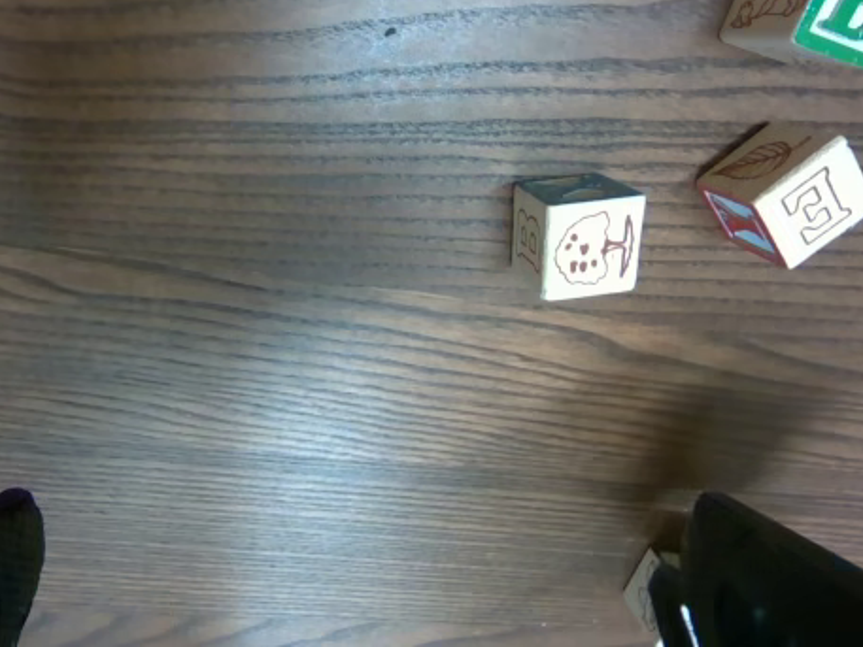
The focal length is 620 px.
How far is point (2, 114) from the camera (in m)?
0.175
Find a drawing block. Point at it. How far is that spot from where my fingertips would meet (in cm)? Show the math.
Where the fingertips would meet: at (348, 525), depth ≈ 9.5 cm
Drawing block: at (580, 212), depth ≈ 17.6 cm
Forward = object depth − fingertip depth = 17.6 − 9.5 = 8.1 cm
Right of the fingertips ≈ 6.6 cm
Down from the fingertips ≈ -6.1 cm
Straight-line distance = √(forward² + right² + down²) = √(8.1² + 6.6² + (-6.1)²) = 12.1 cm
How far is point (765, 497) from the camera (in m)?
0.276
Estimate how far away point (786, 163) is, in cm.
18.3
